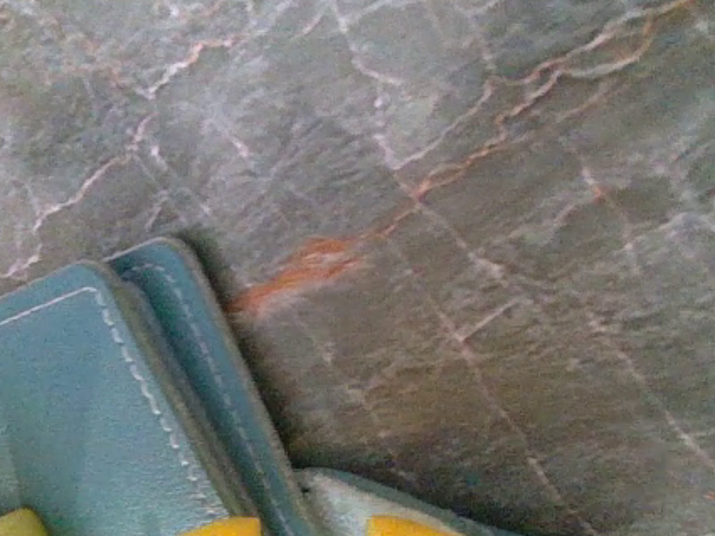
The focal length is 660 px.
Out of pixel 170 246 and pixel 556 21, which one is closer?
pixel 556 21

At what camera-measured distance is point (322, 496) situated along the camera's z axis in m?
0.100

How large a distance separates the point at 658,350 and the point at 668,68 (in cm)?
3.2

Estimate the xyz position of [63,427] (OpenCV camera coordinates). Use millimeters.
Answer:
(-48, 26, 103)

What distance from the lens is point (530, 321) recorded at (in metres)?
0.084

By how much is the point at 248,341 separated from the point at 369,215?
1.16 inches

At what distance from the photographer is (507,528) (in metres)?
0.097

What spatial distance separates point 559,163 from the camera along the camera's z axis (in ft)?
0.251

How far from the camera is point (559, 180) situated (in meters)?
0.077

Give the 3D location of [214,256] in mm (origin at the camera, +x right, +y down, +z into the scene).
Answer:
(-21, -2, 97)

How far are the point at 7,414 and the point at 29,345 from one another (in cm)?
1.7

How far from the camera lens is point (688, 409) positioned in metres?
0.082

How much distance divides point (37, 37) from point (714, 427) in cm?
10.5

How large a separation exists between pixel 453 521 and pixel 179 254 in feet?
0.181

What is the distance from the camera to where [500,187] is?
80mm

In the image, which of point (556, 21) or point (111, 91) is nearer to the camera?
point (556, 21)

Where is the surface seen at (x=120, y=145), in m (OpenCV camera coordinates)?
(-0.035, -0.018, 0.095)

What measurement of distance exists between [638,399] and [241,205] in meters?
0.058

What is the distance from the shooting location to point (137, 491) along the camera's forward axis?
0.336ft

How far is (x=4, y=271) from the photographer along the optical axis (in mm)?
113
